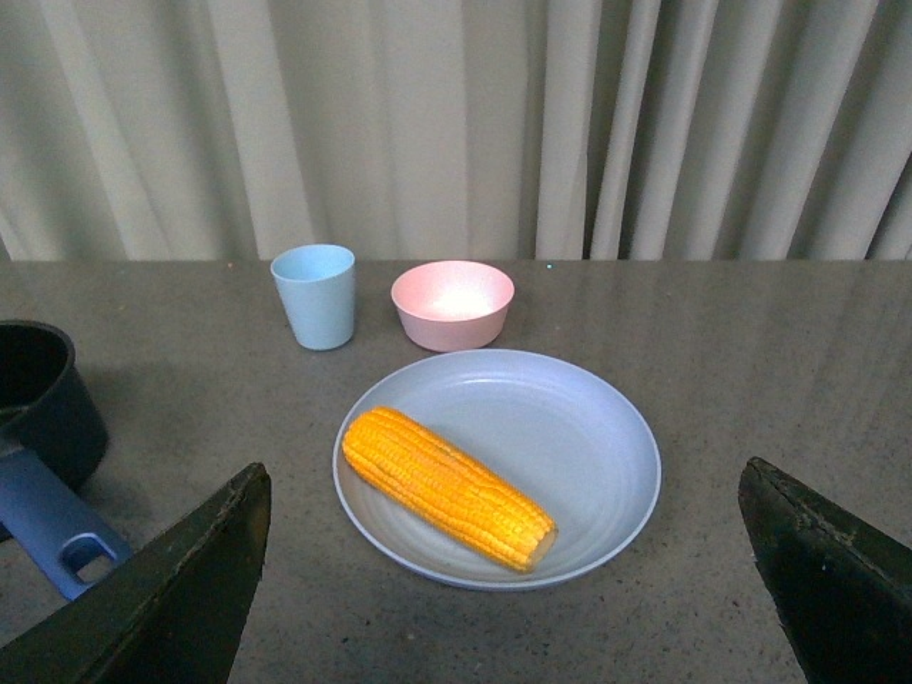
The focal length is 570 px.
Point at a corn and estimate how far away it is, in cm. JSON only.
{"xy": [449, 489], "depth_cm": 35.4}
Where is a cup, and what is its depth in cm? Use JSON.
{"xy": [315, 295], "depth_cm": 51.5}
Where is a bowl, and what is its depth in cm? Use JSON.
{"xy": [452, 302], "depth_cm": 61.3}
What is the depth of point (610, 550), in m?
0.337
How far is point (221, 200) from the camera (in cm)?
72.7
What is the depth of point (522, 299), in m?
0.648
